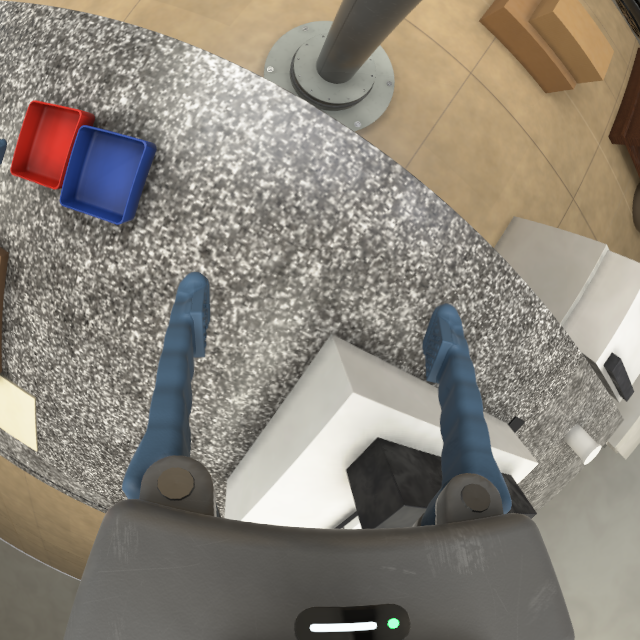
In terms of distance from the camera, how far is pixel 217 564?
0.133 feet

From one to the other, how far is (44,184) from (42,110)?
14.0 centimetres

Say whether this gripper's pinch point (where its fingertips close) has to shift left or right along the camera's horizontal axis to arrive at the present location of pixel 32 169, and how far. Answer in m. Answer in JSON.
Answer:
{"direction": "left", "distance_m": 0.469}

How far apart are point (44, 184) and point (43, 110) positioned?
0.461 feet

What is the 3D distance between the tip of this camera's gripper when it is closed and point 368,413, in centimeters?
26.4

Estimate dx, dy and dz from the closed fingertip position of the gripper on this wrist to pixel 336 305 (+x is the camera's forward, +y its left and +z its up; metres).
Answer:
(0.326, -0.025, 0.018)

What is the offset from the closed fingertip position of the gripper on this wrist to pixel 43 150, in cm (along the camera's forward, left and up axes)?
(13.5, 44.1, 26.5)

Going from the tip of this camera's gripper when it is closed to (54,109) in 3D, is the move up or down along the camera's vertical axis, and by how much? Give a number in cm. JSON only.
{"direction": "up", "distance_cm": 32.4}

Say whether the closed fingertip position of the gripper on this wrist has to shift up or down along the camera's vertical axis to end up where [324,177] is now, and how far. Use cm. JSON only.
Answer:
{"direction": "up", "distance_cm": 19.7}

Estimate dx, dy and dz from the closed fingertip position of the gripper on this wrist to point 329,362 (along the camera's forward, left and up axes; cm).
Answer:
(30.1, -1.4, -7.0)

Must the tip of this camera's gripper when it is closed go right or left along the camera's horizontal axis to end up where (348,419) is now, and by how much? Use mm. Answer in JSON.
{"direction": "right", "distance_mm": 36}

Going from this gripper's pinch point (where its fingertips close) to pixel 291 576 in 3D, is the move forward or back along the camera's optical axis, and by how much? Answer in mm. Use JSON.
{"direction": "back", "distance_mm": 136}

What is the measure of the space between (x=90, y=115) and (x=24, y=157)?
14.6 centimetres

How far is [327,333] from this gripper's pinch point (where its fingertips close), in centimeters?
34.7

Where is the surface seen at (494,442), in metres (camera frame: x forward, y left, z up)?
(0.522, -0.342, -0.240)

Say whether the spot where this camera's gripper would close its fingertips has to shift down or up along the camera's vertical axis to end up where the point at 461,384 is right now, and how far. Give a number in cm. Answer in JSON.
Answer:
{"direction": "down", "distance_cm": 3.1}

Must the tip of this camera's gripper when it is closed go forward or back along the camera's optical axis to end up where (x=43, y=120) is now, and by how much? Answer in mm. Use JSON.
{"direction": "forward", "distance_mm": 113}

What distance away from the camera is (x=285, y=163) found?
40.1cm

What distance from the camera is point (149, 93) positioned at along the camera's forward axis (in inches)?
12.65

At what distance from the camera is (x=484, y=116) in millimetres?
1166
